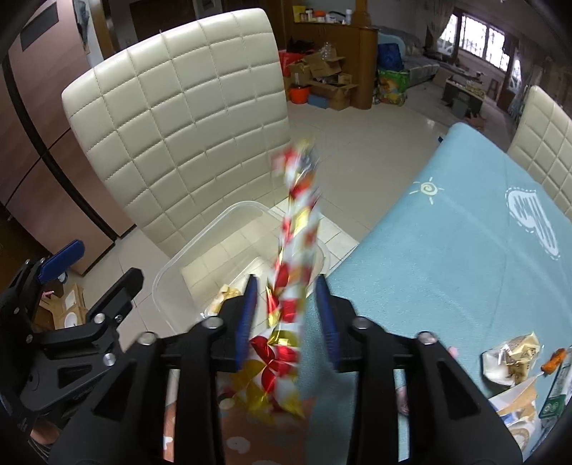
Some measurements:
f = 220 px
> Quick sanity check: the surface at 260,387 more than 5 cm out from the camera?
Yep.
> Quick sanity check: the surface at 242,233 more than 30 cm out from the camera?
Yep.
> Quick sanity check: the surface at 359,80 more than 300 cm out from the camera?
Nope.
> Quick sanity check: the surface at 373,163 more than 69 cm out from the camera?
Yep.
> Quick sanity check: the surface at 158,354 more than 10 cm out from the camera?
Nope.
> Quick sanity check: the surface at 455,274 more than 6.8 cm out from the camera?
Yep.
